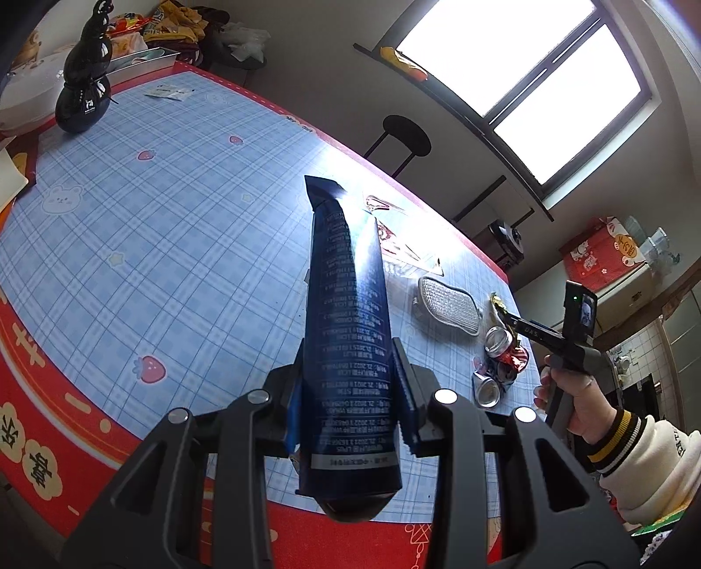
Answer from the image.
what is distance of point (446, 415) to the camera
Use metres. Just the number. 0.069
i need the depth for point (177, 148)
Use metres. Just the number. 0.309
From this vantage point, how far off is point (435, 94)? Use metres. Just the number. 1.015
